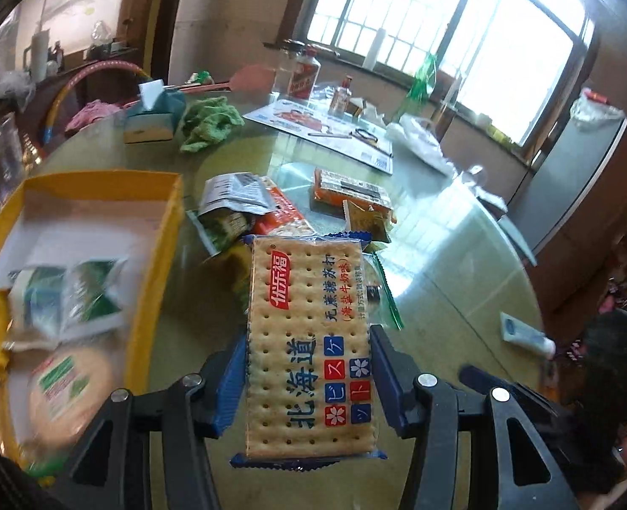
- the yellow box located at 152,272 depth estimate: 15 cm
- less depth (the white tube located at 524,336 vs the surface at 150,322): the surface at 150,322
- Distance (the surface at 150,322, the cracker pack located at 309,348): 11 cm
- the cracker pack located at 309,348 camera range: 10 cm
